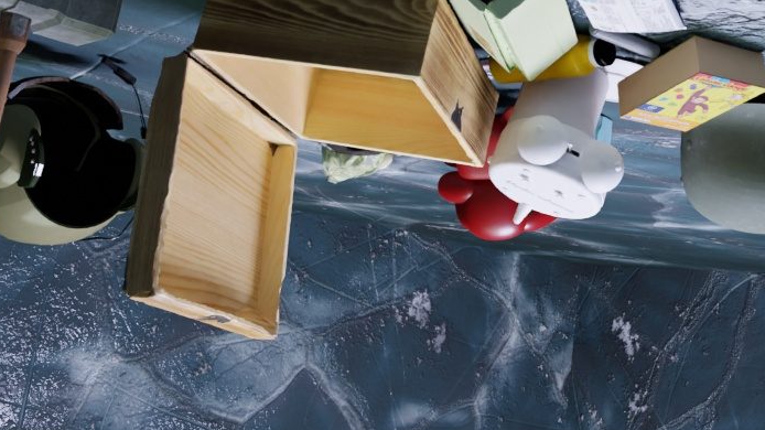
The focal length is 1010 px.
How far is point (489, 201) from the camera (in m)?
1.29
